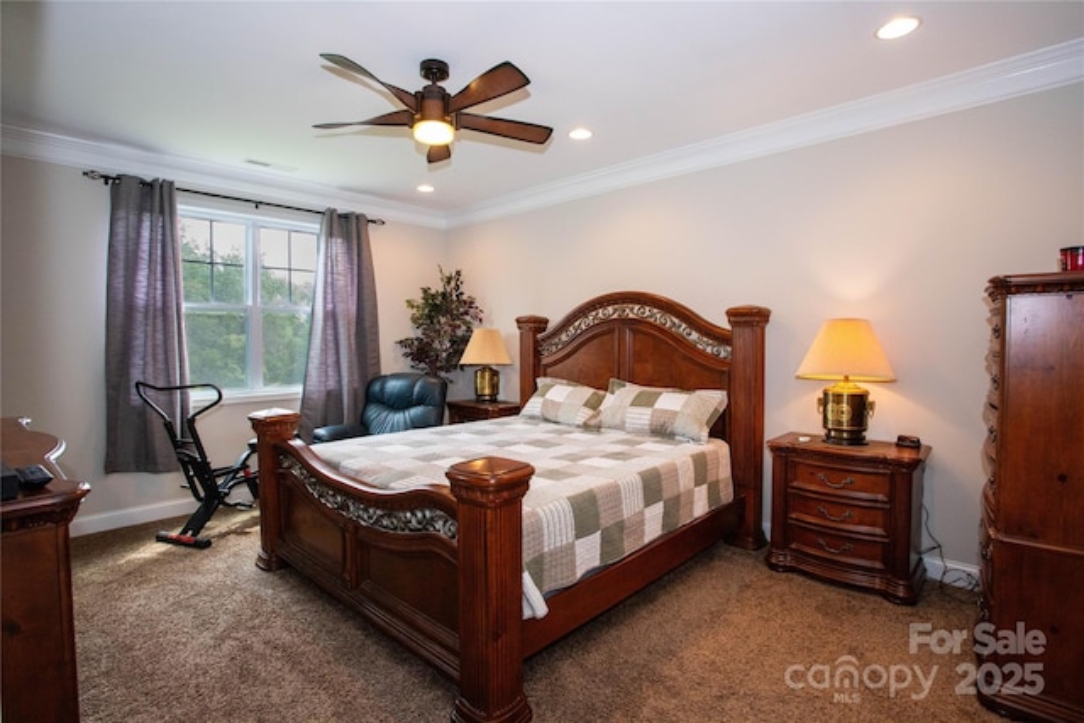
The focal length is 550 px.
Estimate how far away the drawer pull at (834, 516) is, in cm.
279.5
